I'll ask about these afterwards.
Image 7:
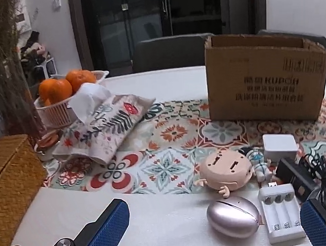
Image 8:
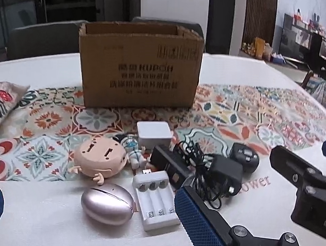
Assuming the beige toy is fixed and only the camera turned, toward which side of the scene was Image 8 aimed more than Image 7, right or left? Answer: Right.
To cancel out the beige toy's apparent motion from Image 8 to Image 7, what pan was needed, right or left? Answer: Right.
